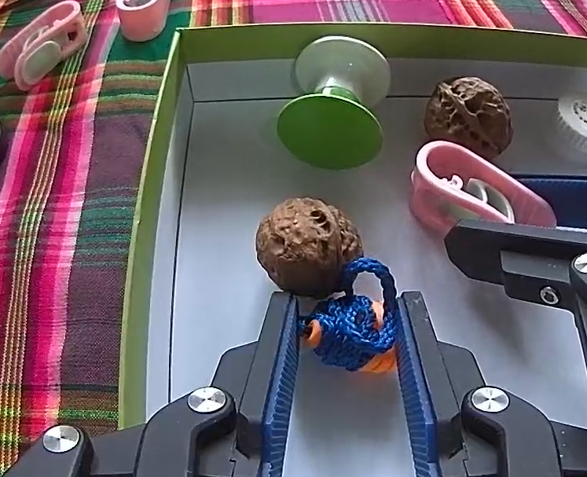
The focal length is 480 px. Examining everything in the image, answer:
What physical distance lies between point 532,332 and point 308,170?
90 millimetres

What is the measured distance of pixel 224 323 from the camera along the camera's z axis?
135 millimetres

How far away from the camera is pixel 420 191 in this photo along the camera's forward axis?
143mm

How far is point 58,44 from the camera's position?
7.45 inches

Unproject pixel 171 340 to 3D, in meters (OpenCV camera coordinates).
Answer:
(-0.034, 0.029, 0.131)

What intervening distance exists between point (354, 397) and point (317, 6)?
178mm

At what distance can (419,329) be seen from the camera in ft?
0.335

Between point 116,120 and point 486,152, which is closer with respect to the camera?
point 486,152

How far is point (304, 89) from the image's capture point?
6.30 inches

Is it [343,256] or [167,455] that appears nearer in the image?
[167,455]

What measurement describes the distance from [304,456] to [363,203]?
0.266 feet

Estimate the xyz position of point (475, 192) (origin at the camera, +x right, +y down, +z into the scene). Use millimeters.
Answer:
(55, -13, 140)

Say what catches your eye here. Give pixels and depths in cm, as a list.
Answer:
- white cap (585, 122): 15.1 cm
- green spool (333, 114): 13.9 cm
- walnut (307, 238): 12.4 cm
- green-rimmed white box (156, 153): 12.8 cm

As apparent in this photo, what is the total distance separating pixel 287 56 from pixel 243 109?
0.088 feet

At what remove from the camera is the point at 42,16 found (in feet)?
0.621

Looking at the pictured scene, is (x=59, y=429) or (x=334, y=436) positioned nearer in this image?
(x=59, y=429)

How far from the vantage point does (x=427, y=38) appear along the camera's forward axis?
155 mm

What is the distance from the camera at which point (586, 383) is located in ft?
0.402
